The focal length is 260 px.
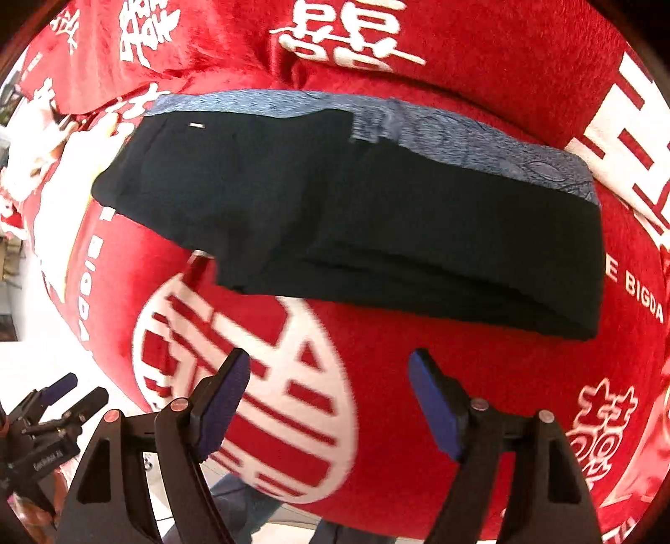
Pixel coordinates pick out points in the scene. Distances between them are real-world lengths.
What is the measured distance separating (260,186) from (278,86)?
177 millimetres

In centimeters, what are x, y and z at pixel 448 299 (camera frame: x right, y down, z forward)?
(8.1, 0.9, 16.3)

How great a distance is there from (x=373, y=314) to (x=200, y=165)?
0.215 meters

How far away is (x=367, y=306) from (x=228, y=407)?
123 millimetres

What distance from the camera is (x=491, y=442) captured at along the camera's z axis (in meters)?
0.052

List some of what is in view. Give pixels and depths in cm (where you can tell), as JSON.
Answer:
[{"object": "red blanket", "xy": [492, 370]}, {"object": "pants", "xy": [344, 218]}, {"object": "blue-grey patterned band", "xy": [461, 138]}, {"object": "white round emblem", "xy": [251, 398], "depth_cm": 19.8}]

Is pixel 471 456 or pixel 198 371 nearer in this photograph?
pixel 471 456

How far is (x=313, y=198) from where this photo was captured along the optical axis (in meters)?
0.184

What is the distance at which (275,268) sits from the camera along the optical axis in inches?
7.10

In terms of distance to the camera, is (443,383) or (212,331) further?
(212,331)

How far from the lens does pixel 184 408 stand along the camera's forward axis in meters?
0.067

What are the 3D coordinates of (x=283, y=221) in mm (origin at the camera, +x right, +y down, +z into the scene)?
(-34, -49, 186)

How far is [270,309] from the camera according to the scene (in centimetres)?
20.0

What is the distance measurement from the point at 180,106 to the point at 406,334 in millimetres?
366

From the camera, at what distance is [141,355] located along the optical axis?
23.1 centimetres

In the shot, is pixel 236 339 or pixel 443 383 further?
pixel 236 339

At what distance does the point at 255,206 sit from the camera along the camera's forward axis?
0.638ft

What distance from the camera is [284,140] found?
0.201 metres
